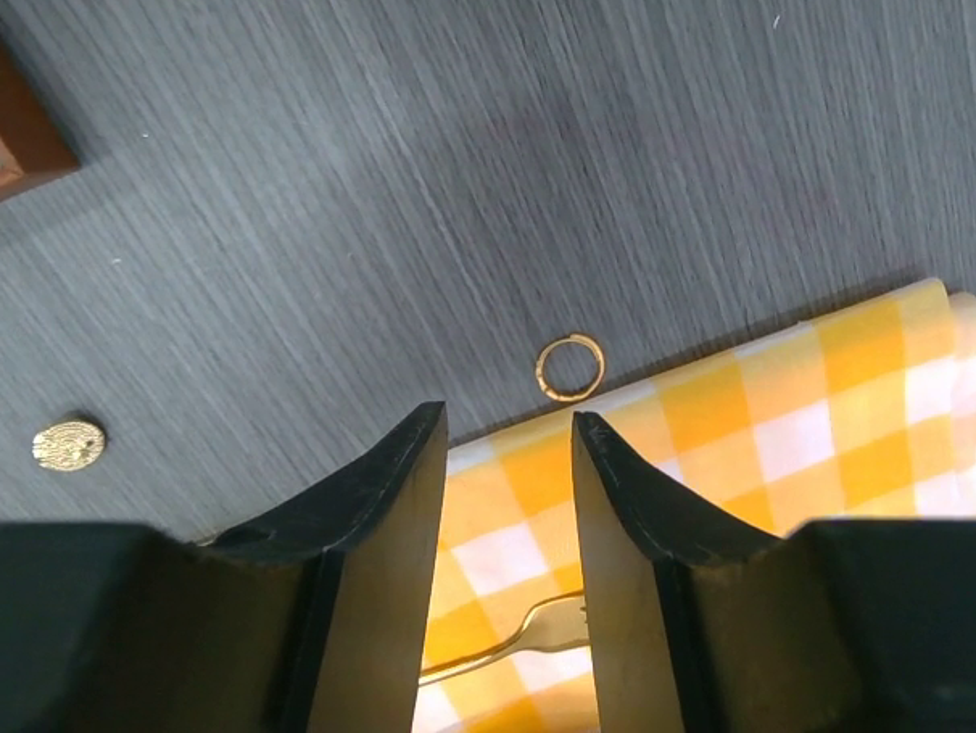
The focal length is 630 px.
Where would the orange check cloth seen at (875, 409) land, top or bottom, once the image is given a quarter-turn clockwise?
Bottom
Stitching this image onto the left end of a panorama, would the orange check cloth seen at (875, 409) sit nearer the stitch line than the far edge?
Yes
